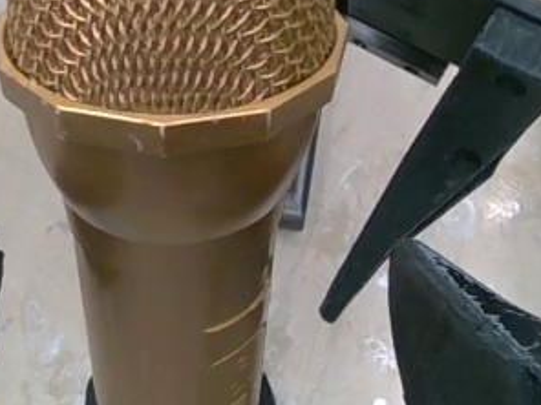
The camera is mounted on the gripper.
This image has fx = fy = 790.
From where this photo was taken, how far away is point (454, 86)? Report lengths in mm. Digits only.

190

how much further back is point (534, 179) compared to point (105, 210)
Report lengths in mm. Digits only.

445

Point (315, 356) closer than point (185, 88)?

No

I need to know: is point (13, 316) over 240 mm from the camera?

Yes

